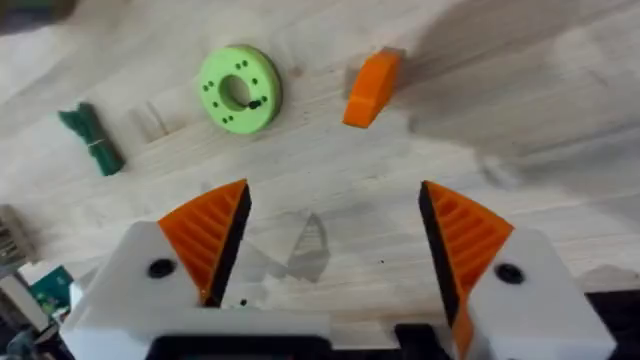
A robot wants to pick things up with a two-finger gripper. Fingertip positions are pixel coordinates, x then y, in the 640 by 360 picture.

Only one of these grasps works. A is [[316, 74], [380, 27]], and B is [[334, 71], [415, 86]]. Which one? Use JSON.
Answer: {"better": "B", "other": "misses"}

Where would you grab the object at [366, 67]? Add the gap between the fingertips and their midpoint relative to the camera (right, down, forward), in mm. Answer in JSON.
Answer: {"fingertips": [[345, 83], [398, 94]], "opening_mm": 42, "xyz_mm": [36, -67, 281]}

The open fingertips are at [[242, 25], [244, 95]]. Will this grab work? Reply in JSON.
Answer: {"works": true}

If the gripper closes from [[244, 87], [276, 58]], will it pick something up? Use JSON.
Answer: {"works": true}

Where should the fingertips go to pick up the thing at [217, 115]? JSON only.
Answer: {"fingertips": [[221, 38], [242, 86]]}

